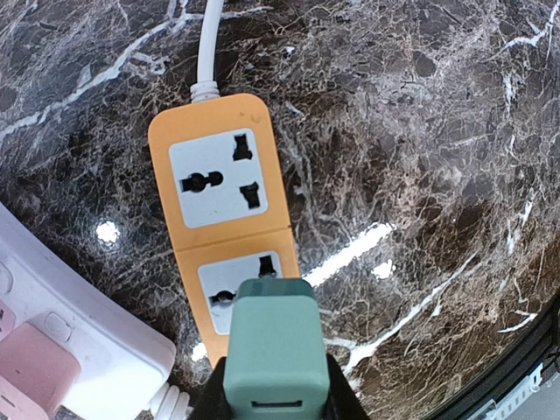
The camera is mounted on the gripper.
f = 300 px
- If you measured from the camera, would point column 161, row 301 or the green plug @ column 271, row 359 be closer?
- The green plug @ column 271, row 359
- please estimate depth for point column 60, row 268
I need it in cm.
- 13.1 centimeters
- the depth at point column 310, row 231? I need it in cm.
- 15.3 centimeters
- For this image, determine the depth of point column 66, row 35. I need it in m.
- 0.121 meters
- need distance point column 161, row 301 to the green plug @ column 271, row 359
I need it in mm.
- 104 millimeters
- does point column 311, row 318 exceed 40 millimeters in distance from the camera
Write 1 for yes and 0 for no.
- 1
